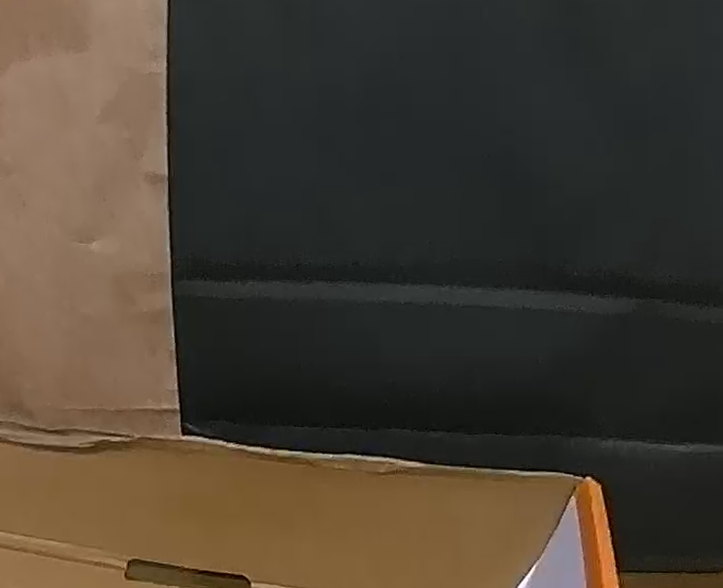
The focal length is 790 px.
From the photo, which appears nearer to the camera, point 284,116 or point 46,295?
point 284,116

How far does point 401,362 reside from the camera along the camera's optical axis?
0.322 meters

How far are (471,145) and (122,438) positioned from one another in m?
0.181

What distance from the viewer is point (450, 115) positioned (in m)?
0.295

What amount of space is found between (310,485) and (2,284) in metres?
0.193

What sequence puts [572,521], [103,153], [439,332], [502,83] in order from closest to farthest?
1. [572,521]
2. [502,83]
3. [439,332]
4. [103,153]

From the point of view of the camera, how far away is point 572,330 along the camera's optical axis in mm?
310

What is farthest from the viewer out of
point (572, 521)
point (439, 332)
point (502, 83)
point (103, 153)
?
point (103, 153)

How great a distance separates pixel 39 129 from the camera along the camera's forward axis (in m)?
0.357

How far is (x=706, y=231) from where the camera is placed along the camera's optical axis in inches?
11.47

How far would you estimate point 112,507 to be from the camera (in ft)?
1.062

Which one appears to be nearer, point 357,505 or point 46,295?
point 357,505

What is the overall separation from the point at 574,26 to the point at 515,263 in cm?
9.6

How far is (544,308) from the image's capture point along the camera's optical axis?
0.310 m

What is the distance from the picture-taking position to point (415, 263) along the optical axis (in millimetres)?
311

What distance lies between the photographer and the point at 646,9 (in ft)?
0.895

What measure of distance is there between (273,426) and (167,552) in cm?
7.3

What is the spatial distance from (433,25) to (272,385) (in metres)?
0.160

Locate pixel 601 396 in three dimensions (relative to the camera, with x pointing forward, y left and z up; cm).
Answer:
(31.6, -9.9, -4.1)

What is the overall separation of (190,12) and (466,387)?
18.8 cm

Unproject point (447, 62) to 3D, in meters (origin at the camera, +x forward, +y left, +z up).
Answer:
(0.289, -0.032, 0.088)

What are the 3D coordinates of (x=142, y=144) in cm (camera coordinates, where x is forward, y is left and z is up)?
(36.0, 10.2, 7.2)

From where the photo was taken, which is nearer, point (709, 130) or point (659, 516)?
point (709, 130)
